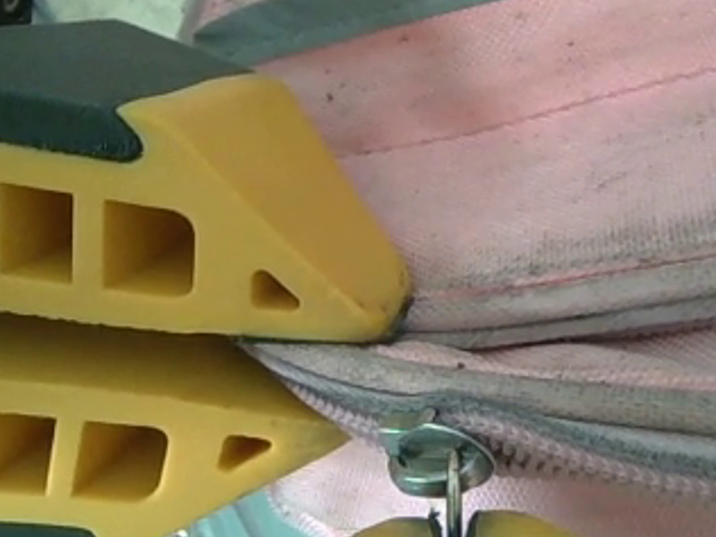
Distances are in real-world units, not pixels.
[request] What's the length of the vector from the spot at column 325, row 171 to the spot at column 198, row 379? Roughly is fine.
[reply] 3 cm.
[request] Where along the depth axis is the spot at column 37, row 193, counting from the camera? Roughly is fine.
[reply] 9 cm.
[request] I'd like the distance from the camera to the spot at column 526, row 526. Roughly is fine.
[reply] 9 cm.
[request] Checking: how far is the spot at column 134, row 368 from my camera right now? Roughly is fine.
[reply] 9 cm.
